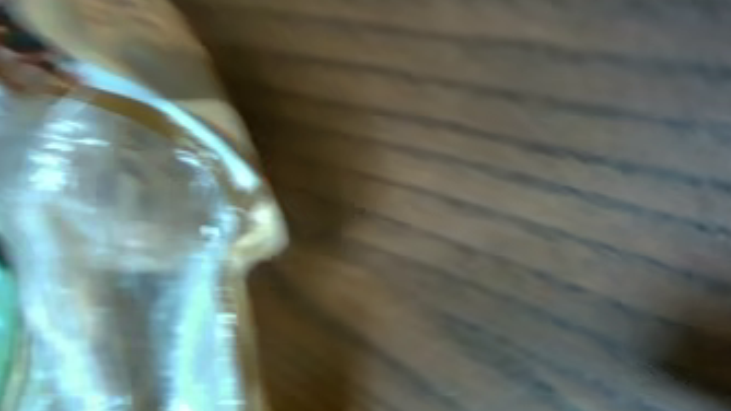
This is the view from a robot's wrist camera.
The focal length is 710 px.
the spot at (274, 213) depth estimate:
126 mm
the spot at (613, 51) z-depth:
112 mm
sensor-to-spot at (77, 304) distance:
145 mm
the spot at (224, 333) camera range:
135 mm
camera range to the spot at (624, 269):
115 mm
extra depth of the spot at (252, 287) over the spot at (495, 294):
33 mm
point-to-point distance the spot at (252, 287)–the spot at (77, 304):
39 mm
